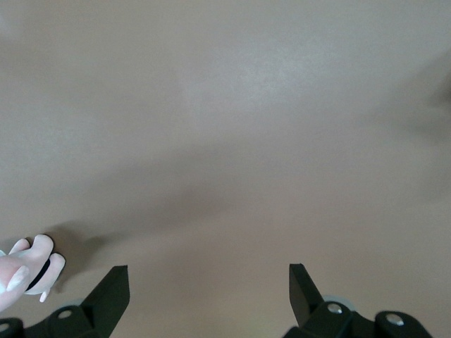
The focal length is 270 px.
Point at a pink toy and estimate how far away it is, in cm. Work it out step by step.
Pixel: (30, 270)
Edges: (21, 238), (34, 293)
Apparent span = √((34 − 21)² + (293 − 238)²) = 57 px
True span ≈ 12.1 cm
Depth = focal length × true span / apparent span = 270 × 12.1 / 57 = 57.3 cm
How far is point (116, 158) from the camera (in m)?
0.56
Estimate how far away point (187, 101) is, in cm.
53.8
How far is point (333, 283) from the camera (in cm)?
61.9
